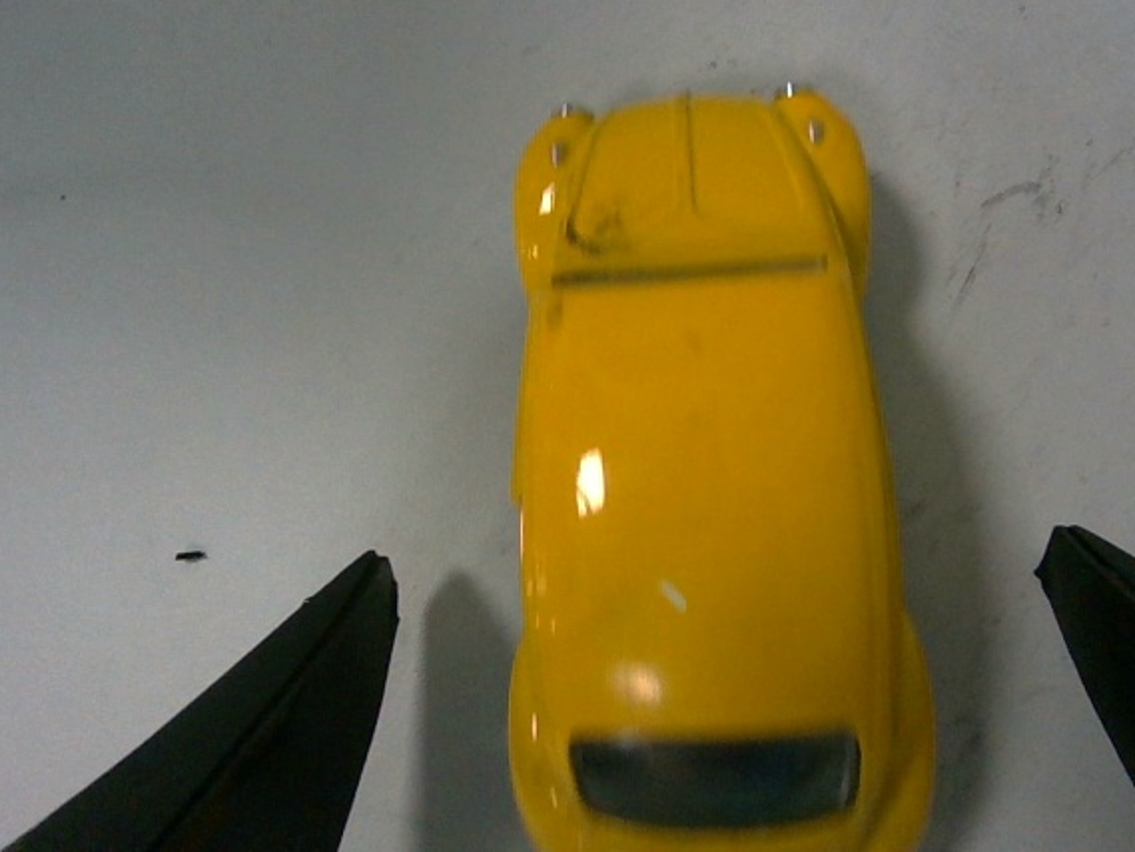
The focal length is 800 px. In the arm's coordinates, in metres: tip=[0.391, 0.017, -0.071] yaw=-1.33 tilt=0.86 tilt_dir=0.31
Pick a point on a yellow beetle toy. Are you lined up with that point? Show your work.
Yellow beetle toy: pixel (693, 495)
Going straight down, the gripper lands at: (685, 560)
Offset right in the image ≈ 0.001 m
Offset up in the image ≈ 0.004 m
Image right, in the arm's axes = (cos(yaw), sin(yaw)) = (cos(-1.33), sin(-1.33)) = (0.238, -0.971)
Image up, in the arm's axes = (-sin(yaw), cos(yaw)) = (0.971, 0.238)
Move = offset right × image right + offset up × image up = 0.001 × (0.238, -0.971) + 0.004 × (0.971, 0.238) = (0.004, 0.000) m
Target = tip + move = (0.391, 0.017) + (0.004, 0.000) = (0.395, 0.017) m
Distance to move = √(0.004² + 0.000²) = 0.004 m
Lined up (within 0.02 m)? 0.004 < 0.02, so yes
